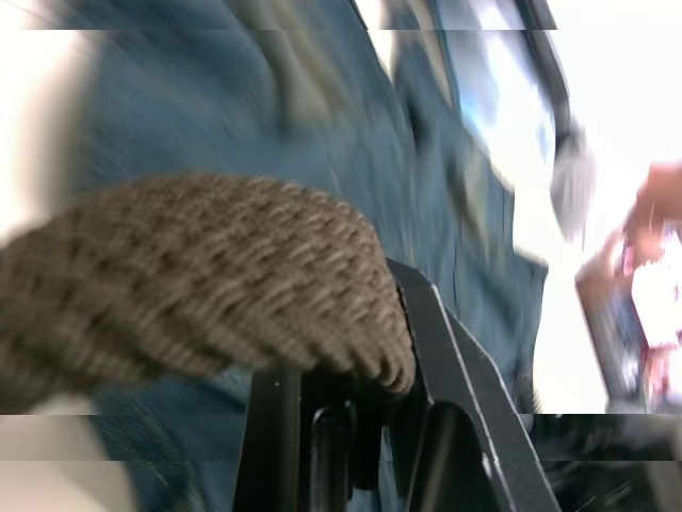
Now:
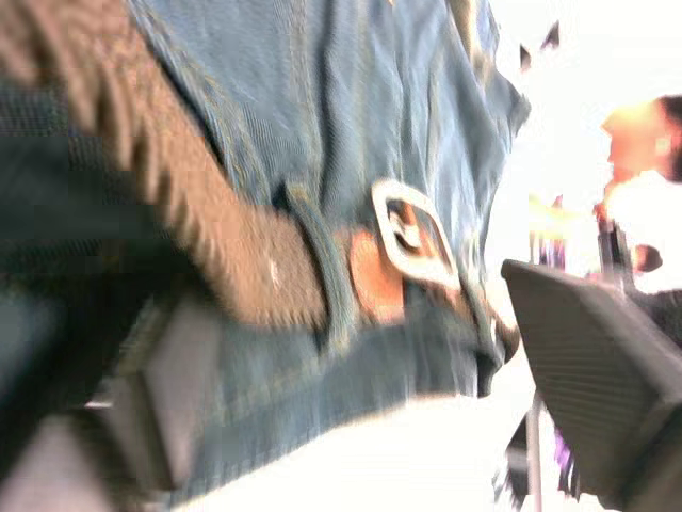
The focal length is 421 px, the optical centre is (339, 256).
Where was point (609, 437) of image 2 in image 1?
on the gripper
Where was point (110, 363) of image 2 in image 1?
on the gripper
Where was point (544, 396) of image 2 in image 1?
on the gripper
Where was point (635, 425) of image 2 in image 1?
on the gripper
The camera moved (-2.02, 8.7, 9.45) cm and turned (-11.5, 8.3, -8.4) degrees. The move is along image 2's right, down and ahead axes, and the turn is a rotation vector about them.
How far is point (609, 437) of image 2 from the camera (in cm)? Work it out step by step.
Match in image 1: it moves with the camera, so can't triangulate
Depth by eye ~ 6.2 cm
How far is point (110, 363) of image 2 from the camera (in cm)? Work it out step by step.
Match in image 1: it moves with the camera, so can't triangulate
Depth by eye ~ 5.3 cm
